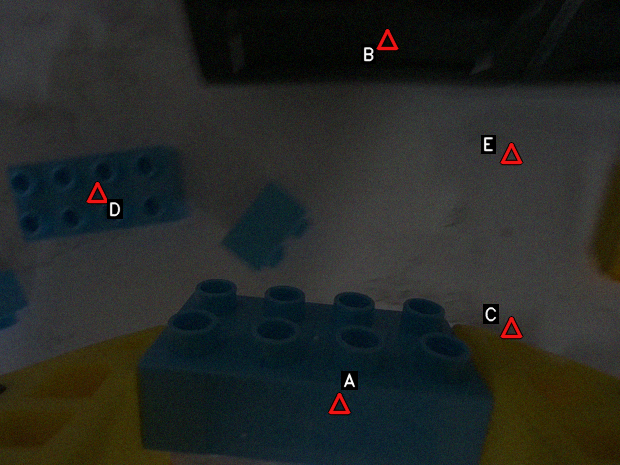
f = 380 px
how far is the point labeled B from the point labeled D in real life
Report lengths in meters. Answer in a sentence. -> It comes to 0.125 m.
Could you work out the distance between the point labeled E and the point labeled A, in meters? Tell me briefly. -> Somewhere around 0.159 m.
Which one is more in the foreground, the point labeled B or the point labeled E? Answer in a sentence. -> That's the point labeled B.
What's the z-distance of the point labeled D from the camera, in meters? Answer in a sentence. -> Its depth is about 0.151 m.
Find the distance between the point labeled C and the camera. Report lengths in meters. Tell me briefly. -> Roughly 0.189 m.
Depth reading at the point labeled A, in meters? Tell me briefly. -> Roughly 0.066 m.
